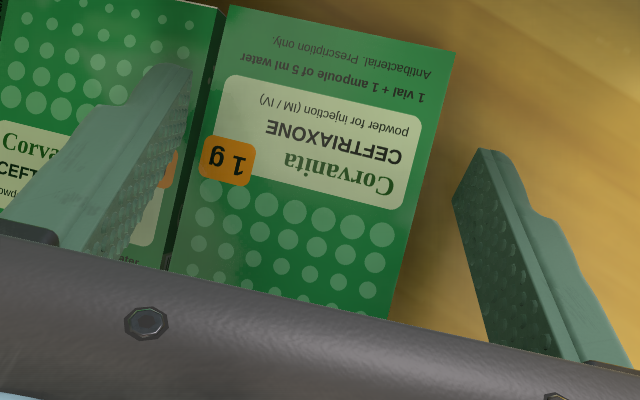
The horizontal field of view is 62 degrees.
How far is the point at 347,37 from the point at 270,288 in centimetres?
7.6

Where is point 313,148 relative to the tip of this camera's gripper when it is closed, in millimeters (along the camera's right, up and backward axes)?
(-5, -2, -3)

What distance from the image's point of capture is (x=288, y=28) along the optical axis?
15.4cm

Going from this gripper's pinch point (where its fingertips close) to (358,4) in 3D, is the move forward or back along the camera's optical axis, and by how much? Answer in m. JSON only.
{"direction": "forward", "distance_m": 0.031}

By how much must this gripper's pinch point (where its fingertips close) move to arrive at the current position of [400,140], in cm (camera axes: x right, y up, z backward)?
(2.0, -0.1, 0.1)

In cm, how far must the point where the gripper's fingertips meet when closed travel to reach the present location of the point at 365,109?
1.3

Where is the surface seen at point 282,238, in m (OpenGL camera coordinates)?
(-0.011, -0.011, -0.156)

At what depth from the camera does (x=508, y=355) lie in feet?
0.229

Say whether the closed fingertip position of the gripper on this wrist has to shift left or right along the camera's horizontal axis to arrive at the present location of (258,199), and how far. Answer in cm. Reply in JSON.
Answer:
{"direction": "left", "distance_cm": 2.1}

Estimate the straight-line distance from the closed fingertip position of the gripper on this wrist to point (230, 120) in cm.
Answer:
3.1

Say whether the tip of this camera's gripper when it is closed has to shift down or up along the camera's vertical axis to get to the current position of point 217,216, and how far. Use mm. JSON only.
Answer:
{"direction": "down", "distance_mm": 22}

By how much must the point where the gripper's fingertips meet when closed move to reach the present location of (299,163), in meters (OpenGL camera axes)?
(-0.009, -0.007, -0.003)

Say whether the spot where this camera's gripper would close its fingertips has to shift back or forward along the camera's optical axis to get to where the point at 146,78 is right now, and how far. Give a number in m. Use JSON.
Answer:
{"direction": "back", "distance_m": 0.022}

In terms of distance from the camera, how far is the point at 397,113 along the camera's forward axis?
15.1 centimetres

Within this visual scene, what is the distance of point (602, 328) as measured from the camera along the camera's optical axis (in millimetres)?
99

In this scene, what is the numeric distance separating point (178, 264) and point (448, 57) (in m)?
0.099

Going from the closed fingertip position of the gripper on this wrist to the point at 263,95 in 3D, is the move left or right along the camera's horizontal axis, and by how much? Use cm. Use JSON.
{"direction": "left", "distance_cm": 2.0}

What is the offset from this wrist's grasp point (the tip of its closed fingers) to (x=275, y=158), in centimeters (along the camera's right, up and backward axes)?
(-1.6, -0.5, -0.4)

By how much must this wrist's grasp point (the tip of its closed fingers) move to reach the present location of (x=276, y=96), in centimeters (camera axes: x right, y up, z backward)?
(-1.6, 1.3, -0.4)

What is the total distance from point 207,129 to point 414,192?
0.209 ft
